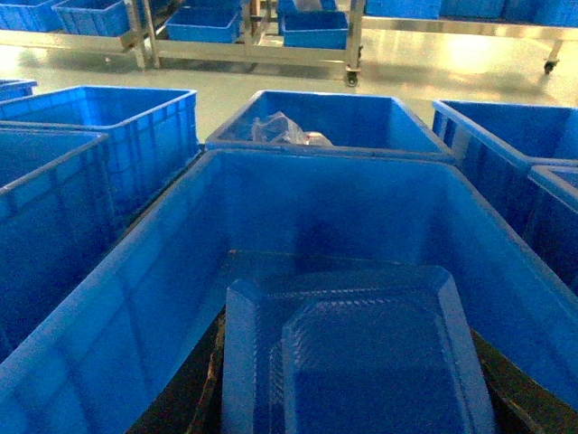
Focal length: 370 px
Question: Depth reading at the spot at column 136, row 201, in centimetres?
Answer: 66.1

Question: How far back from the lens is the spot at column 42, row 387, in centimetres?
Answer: 18.4

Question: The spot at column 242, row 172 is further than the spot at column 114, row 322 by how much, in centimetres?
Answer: 24.8

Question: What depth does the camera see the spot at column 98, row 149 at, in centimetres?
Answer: 51.1

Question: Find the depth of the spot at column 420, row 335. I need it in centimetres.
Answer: 6.7

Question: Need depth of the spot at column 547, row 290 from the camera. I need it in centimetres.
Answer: 24.8

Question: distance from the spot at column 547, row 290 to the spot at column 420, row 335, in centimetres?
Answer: 23.5

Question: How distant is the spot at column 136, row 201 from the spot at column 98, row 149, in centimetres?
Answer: 16.2

